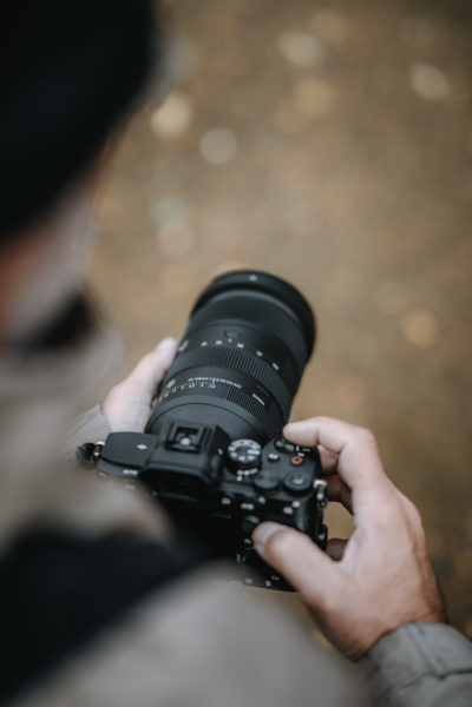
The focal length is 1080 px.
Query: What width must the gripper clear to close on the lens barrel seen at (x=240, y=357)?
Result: 3.2 inches
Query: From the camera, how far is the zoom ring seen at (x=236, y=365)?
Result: 26.8 inches
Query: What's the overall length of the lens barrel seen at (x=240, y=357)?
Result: 5.0 inches
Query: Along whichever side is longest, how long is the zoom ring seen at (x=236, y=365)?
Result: 2.8 inches
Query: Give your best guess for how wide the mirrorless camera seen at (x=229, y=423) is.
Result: 5.4 inches
